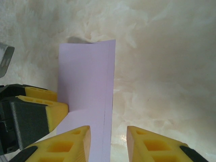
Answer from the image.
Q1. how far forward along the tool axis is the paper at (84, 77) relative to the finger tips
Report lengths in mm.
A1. 104 millimetres

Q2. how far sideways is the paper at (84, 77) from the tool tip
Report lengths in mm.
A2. left by 33 millimetres

